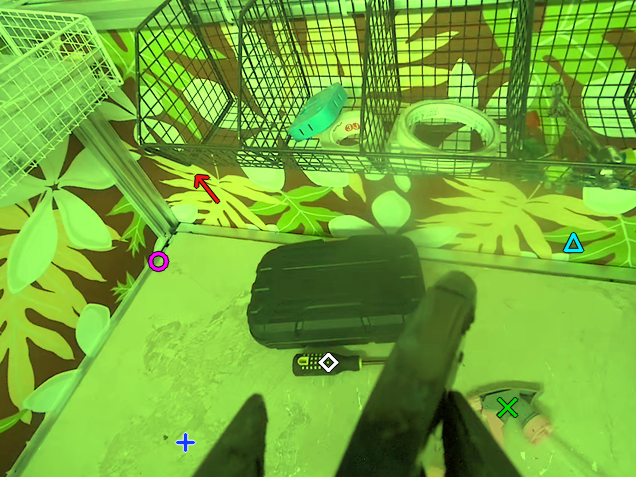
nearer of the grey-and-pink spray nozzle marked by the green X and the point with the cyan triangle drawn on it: grey-and-pink spray nozzle marked by the green X
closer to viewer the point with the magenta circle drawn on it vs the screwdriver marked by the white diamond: screwdriver marked by the white diamond
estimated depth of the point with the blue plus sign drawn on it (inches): 20.3
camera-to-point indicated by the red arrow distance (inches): 26.3
